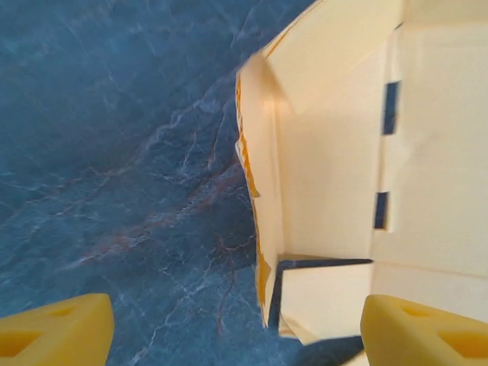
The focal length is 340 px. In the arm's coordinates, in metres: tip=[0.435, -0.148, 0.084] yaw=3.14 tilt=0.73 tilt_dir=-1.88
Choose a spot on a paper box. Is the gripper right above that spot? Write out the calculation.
Paper box: pixel (340, 192)
Spot straight below the gripper: (201, 292)
Error right in the picture: about 0.052 m
Error up in the picture: about 0.041 m
Picture right, in the arm's axes = (cos(yaw), sin(yaw)) = (cos(3.14), sin(3.14)) = (-1.000, 0.002)
Picture up, in the arm's axes = (-sin(yaw), cos(yaw)) = (-0.002, -1.000)
Move = error right * picture right + error up * picture up = 0.052 * (-1.000, 0.002) + 0.041 * (-0.002, -1.000) = (-0.052, -0.041) m
Target = tip + move = (0.435, -0.148) + (-0.052, -0.041) = (0.383, -0.189) m
Length of the move = sqrt((-0.052)^2 + (-0.041)^2) = 0.066 m
Lined up (within 0.02 m)? 0.066 >= 0.02, so no
